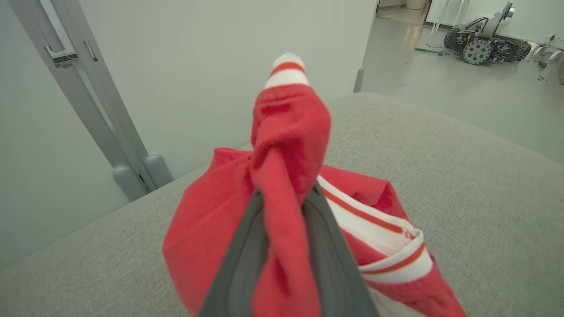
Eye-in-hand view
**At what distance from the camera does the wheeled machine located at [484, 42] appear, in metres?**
Roughly 1.901 m from the viewpoint.

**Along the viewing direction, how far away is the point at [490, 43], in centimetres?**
Around 190.1 cm.

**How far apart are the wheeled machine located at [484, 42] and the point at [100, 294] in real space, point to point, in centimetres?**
About 290.0 cm apart.

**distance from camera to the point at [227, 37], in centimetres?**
The camera is 51.6 cm from the point at [227, 37].

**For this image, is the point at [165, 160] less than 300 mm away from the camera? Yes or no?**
no

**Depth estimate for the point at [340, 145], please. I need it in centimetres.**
It's roughly 35.1 cm from the lens.

